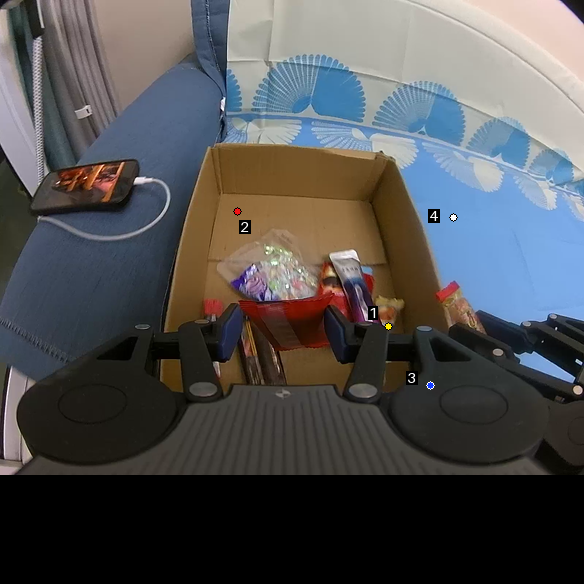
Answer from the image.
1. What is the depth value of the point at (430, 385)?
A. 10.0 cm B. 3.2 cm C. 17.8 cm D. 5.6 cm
D.
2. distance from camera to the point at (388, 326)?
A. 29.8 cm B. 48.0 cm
A.
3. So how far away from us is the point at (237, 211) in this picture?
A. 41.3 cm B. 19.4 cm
A.
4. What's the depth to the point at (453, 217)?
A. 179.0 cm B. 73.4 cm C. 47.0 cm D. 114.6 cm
C.
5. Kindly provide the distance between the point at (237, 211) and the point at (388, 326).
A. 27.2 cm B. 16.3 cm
A.
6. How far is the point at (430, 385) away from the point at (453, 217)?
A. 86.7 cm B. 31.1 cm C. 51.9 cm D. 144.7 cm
C.
